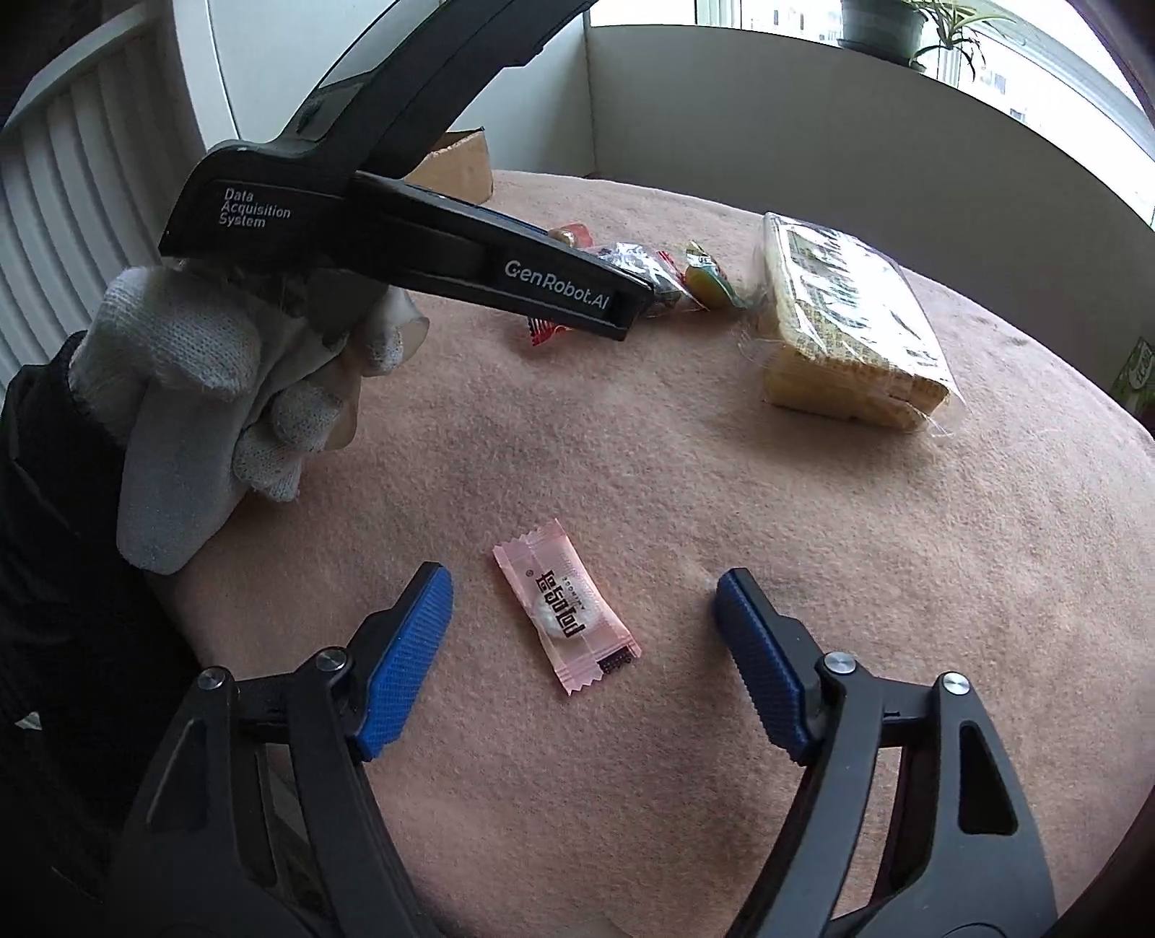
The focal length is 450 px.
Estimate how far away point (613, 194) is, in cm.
31.3
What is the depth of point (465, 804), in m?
0.084
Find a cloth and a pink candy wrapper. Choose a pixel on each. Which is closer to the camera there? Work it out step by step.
Cloth: pixel (668, 825), depth ~ 7.9 cm
Pink candy wrapper: pixel (587, 643), depth ~ 10.9 cm
Comparison: 7.9 < 10.9
Closer to the camera: cloth
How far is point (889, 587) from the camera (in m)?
0.110
